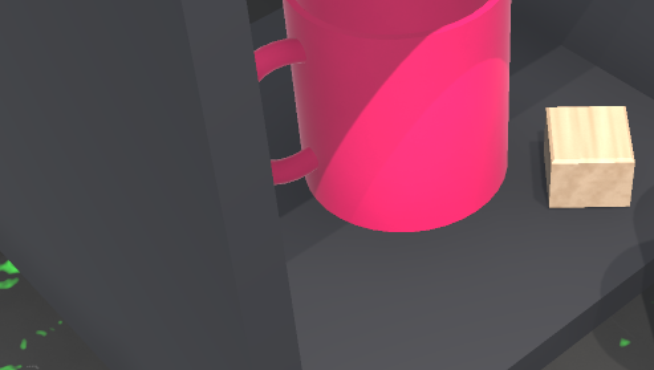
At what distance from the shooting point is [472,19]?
45.8 cm

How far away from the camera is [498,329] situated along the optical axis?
477 millimetres

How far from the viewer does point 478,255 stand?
50.6 centimetres

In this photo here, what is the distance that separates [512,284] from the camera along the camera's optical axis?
0.493 meters

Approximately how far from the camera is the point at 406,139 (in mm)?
485

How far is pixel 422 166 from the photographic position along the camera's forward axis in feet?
1.622

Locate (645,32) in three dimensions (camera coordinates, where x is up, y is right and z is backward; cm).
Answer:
(6.6, 13.8, -55.0)

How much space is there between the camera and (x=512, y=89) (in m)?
0.580

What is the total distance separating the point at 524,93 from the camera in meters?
0.577

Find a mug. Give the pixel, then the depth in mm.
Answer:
(397,94), 470 mm

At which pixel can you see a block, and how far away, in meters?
[588,157], 0.503 meters

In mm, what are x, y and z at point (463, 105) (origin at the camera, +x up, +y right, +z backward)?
(30, 52, -481)
